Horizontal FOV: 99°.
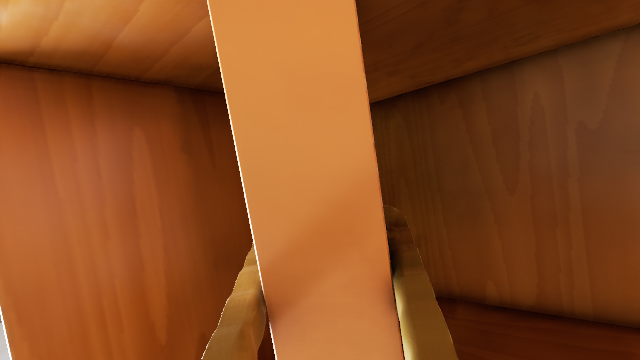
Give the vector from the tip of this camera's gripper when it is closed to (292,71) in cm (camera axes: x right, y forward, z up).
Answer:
(-1.6, -7.7, 7.1)

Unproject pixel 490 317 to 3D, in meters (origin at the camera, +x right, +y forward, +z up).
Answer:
(0.230, 0.368, -0.185)

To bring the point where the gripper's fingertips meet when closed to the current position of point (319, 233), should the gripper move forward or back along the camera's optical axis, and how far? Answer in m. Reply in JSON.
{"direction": "back", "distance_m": 0.070}

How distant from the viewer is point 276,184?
98mm

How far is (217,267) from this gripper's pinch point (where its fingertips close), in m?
0.150

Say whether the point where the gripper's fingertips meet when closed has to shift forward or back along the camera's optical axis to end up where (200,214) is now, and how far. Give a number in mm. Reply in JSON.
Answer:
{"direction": "forward", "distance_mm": 85}

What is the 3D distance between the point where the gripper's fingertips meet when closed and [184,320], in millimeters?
165

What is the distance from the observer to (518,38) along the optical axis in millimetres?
268

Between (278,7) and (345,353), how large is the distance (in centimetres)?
12.7

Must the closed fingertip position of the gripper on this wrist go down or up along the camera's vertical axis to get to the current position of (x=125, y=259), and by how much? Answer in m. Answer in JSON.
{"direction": "down", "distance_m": 0.026}

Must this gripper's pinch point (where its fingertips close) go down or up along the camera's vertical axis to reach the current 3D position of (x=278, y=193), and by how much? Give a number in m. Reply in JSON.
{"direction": "up", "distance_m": 0.029}

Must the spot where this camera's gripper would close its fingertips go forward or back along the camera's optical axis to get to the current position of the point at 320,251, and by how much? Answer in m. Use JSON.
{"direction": "back", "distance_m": 0.070}

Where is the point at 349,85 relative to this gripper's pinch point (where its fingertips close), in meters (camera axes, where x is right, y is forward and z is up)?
(0.003, -0.077, 0.066)

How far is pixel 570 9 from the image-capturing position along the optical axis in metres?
0.221

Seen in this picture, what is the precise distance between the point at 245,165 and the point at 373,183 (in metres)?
0.046

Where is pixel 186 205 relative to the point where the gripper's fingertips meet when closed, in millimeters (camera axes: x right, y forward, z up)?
(-127, 76, 11)

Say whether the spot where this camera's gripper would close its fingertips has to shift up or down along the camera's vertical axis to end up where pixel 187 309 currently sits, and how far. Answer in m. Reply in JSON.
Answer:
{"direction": "down", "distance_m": 0.079}

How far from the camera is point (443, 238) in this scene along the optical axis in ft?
1.389

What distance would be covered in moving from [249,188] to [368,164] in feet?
0.142

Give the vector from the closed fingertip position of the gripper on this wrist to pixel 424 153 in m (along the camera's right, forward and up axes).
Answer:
(0.155, 0.254, 0.075)
